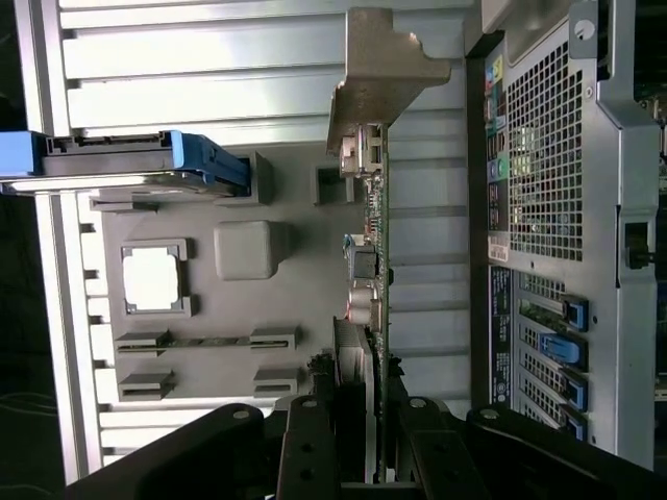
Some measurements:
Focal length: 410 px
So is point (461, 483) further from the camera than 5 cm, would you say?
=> yes
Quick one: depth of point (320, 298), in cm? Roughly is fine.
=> 34 cm
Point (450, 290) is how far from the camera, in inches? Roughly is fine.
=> 14 in
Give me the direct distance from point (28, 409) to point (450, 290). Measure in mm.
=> 1446 mm
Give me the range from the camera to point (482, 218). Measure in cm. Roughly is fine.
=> 32 cm
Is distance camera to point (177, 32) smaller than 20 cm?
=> no
